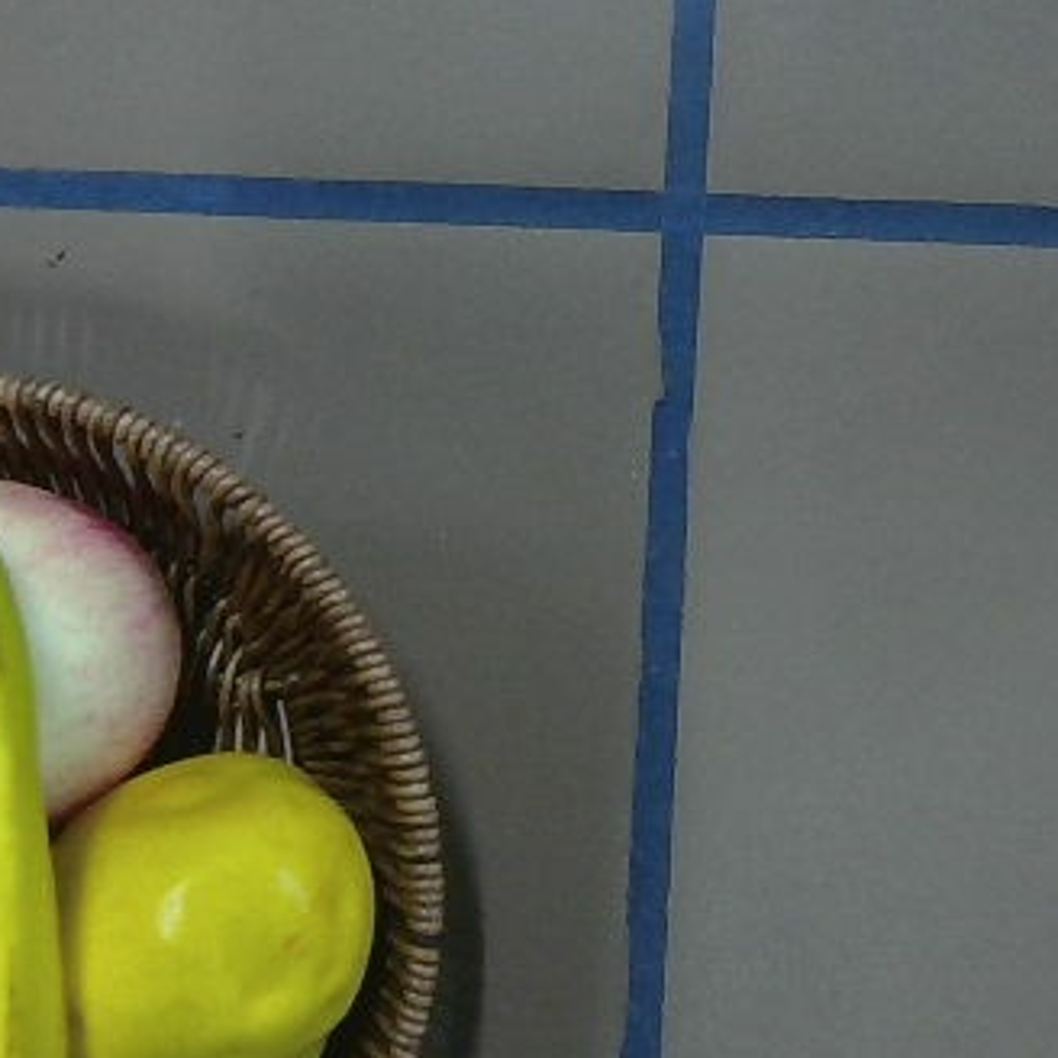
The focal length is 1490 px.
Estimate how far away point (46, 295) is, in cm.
37.9
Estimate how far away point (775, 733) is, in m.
0.366
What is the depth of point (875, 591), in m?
0.364
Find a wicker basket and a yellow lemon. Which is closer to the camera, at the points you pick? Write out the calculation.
Wicker basket: at (291, 672), depth ≈ 36.2 cm
Yellow lemon: at (211, 878), depth ≈ 29.9 cm
Comparison: 29.9 < 36.2
Answer: yellow lemon
